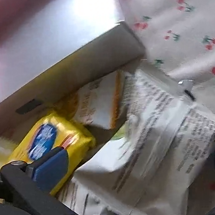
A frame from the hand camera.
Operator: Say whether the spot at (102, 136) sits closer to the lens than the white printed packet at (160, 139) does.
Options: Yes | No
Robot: No
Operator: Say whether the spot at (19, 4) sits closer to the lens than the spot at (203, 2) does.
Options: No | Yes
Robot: No
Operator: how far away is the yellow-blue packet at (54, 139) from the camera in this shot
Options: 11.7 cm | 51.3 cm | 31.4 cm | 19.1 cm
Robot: 19.1 cm
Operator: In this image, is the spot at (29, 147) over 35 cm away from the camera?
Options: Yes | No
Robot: No
